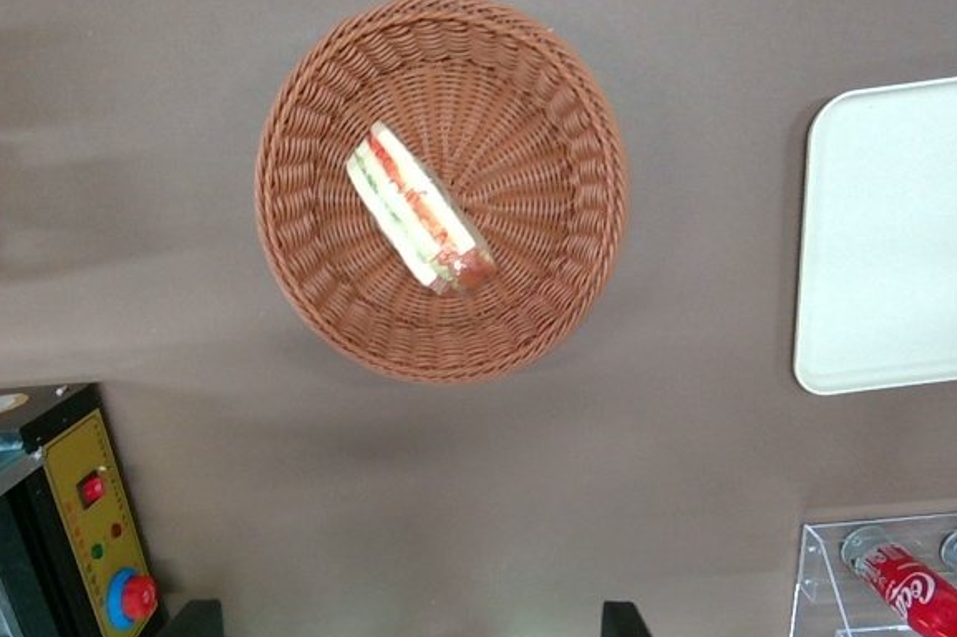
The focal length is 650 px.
**Question:** Left or right of the claw is the sandwich at (417, 211)? It may not be in the frame, in which case answer "null".
**Answer:** Left.

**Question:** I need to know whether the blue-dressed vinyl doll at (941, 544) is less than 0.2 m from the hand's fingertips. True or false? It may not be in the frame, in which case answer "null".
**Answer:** null

